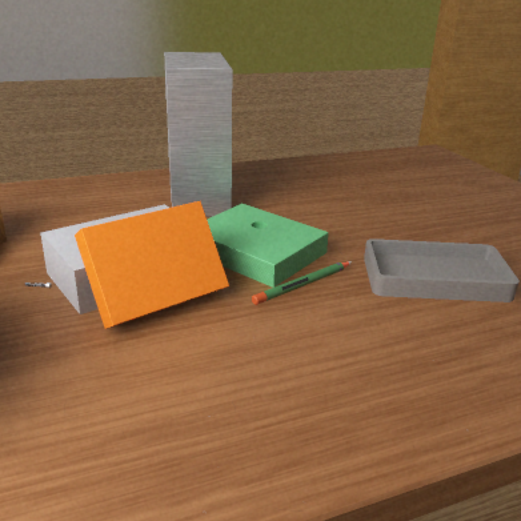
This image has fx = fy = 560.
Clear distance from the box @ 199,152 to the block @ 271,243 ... 20 mm
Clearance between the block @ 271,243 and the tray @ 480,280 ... 36 mm
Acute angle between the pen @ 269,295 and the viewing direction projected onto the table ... 51 deg
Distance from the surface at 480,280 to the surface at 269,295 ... 178 mm
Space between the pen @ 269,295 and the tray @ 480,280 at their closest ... 14 mm
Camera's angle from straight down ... 62 deg
